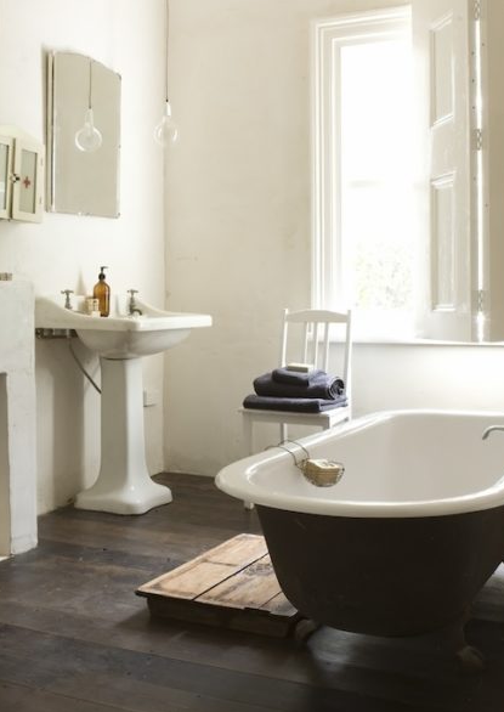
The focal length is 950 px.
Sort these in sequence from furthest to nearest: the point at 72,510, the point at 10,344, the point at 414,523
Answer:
1. the point at 72,510
2. the point at 10,344
3. the point at 414,523

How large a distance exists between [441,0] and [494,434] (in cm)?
184

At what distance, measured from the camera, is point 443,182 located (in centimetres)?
399

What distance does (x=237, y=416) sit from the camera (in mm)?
4983

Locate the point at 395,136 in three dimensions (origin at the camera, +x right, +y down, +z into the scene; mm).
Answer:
(714, -1091, 4631)

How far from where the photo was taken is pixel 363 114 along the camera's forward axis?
4.70 metres

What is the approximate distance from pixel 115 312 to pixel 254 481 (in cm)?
220

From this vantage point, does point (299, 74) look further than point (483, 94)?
Yes

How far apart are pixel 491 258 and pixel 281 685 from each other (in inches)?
77.0

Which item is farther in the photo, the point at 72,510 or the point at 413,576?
the point at 72,510

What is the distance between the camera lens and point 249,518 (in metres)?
4.21

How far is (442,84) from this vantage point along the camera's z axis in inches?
156

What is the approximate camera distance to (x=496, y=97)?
3724 mm

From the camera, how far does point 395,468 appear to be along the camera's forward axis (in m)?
3.67

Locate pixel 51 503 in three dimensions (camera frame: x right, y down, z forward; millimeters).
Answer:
(-889, 651, 4305)

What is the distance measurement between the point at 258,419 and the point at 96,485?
82 centimetres

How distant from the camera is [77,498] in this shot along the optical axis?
4.36 m

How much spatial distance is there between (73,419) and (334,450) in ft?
5.31

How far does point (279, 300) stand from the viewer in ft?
15.9

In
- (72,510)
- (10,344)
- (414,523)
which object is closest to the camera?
(414,523)

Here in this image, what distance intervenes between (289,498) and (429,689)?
2.00 ft

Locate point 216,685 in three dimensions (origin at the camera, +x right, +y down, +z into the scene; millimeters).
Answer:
(-88, 835, 2490)

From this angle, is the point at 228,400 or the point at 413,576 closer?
the point at 413,576
